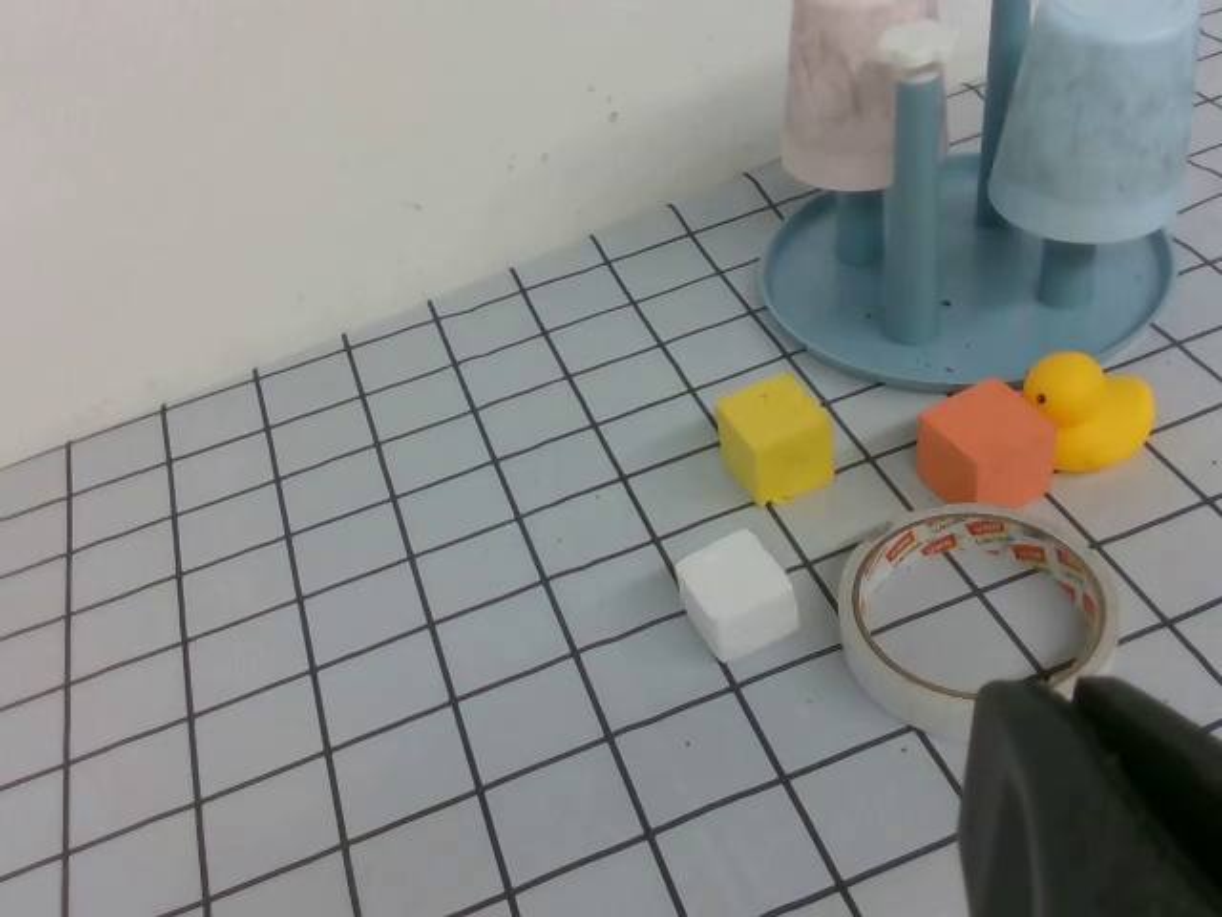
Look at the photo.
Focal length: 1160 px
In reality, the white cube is 4 cm wide.
